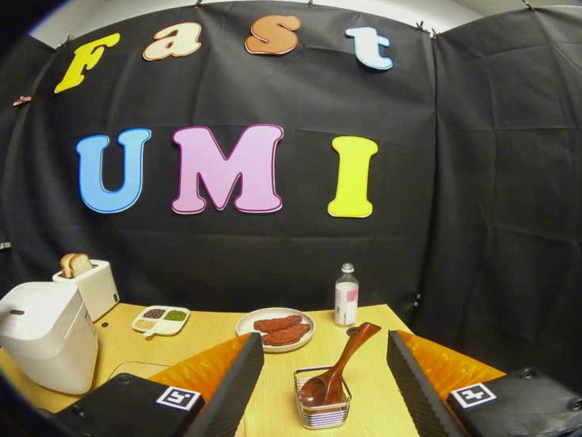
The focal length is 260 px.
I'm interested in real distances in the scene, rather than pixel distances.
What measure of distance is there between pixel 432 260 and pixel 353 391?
0.695 metres

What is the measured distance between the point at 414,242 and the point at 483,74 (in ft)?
2.750

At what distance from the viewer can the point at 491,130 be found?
63.3 cm

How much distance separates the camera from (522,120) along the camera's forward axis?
0.505 meters

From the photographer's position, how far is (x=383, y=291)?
90.8 cm

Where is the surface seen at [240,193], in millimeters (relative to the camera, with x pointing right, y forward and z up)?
(-157, 780, 88)

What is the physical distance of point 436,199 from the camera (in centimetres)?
87.0

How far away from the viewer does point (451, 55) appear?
73.4 centimetres

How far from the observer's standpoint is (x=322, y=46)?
2.475 feet

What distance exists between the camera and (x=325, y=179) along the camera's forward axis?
0.819 metres

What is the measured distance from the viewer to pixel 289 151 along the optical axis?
0.787 metres

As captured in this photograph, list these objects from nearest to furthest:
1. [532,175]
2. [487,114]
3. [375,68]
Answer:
[532,175]
[487,114]
[375,68]

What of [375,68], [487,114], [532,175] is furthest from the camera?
[375,68]

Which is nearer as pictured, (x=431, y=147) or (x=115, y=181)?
(x=115, y=181)

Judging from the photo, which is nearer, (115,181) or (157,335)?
(157,335)

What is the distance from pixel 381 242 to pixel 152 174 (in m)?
0.833

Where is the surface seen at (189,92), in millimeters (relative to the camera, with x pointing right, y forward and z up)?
(-352, 706, 473)

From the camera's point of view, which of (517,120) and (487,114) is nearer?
(517,120)

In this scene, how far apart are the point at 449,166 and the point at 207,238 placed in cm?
91.5

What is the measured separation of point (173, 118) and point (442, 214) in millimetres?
1033

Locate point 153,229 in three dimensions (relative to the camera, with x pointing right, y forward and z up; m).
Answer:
(-0.450, 0.742, -0.037)

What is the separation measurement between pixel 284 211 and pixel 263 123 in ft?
1.083

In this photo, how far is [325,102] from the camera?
2.592ft
